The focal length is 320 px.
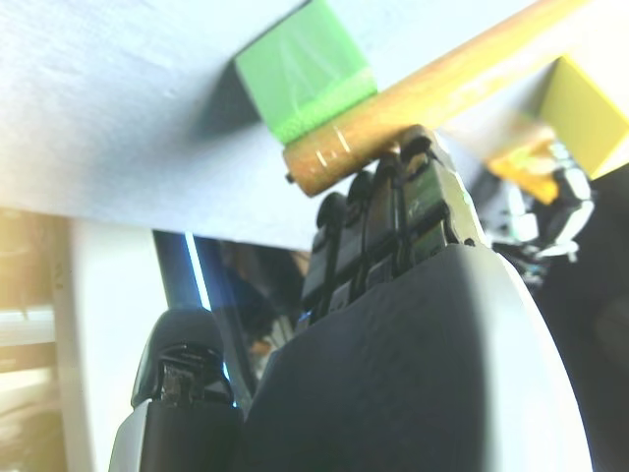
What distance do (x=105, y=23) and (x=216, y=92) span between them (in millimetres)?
65

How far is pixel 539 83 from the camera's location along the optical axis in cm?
35.3

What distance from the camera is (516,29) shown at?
15.3cm

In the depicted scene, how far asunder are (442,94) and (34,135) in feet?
0.73

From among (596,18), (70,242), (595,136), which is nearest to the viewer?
(596,18)

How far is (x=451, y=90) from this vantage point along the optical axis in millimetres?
158

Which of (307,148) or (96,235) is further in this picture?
(96,235)

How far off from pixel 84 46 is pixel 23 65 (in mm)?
29

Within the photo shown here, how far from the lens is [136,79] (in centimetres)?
17.7

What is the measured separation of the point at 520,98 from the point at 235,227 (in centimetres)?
35.4

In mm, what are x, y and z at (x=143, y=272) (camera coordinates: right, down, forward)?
(-333, 38, 560)

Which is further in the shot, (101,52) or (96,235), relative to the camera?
(96,235)

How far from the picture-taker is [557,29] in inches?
5.93

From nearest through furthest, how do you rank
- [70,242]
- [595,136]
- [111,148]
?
[111,148] → [595,136] → [70,242]

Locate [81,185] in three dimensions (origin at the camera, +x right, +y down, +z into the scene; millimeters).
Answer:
(-176, -45, 221)

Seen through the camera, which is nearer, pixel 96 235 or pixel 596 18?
pixel 596 18

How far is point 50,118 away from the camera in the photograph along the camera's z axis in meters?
0.17

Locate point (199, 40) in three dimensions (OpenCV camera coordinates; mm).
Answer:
(-74, -113, 173)

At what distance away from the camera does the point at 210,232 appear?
0.35 metres

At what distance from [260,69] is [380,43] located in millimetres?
99

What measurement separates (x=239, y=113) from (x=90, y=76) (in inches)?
3.36

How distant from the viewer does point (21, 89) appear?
0.511 feet

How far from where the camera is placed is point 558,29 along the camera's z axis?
5.93 inches
